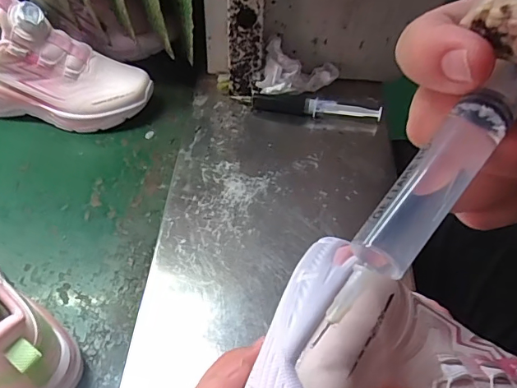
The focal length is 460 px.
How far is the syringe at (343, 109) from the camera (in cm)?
54.2
